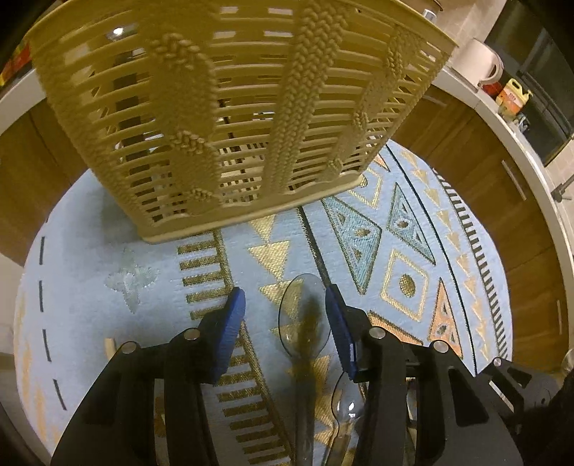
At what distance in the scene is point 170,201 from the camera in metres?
0.103

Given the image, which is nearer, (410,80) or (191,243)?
(410,80)

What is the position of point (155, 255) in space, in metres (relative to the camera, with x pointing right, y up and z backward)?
(-0.086, -0.011, -0.127)

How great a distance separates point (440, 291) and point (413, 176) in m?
0.125

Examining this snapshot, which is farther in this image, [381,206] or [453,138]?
[453,138]

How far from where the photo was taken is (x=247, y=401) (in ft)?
0.339

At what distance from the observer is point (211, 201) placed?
117mm

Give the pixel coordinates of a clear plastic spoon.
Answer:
(305, 315)

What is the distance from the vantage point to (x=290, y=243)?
0.149m

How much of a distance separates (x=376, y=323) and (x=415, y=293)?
0.152 feet

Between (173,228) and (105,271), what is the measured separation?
0.206 feet

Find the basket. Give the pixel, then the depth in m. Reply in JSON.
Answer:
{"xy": [229, 107], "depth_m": 0.066}

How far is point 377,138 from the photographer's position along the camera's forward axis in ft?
0.422

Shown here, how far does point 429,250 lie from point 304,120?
0.164 m

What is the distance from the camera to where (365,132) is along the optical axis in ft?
0.367

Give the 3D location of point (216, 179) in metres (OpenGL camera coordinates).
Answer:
(-0.034, 0.029, -0.101)

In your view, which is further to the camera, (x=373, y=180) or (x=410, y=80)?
(x=373, y=180)

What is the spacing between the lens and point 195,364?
0.062 metres

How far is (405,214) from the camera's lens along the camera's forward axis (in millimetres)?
182
